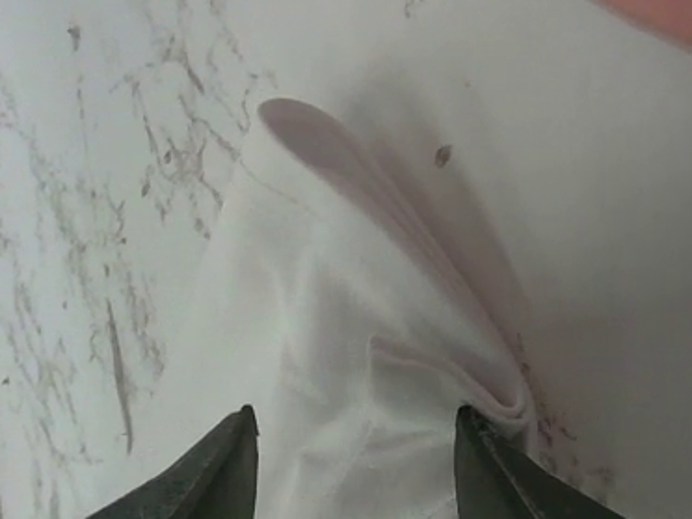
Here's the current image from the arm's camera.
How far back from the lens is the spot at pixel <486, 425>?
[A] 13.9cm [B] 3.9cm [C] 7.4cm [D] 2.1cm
[A]
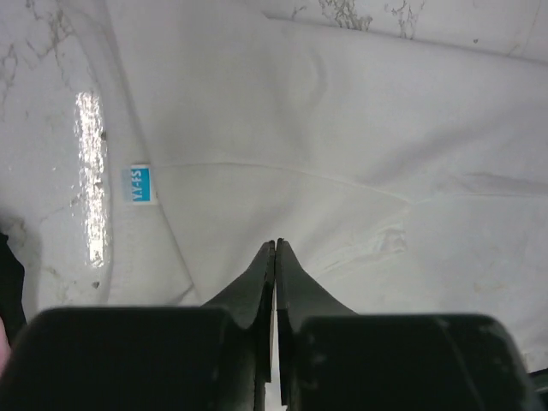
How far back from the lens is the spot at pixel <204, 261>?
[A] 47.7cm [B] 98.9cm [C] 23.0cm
[C]
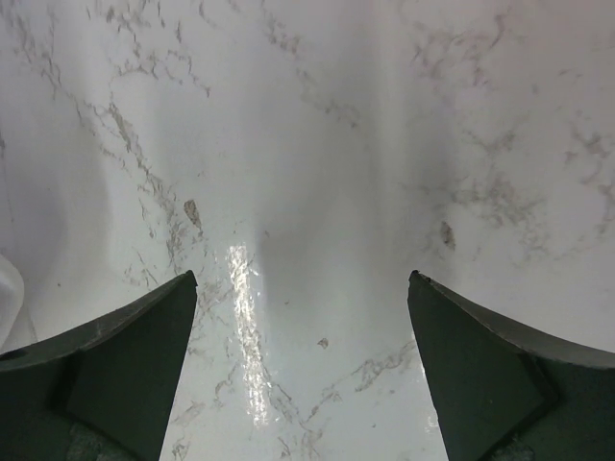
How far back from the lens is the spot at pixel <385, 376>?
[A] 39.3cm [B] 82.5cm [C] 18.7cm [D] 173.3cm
[C]
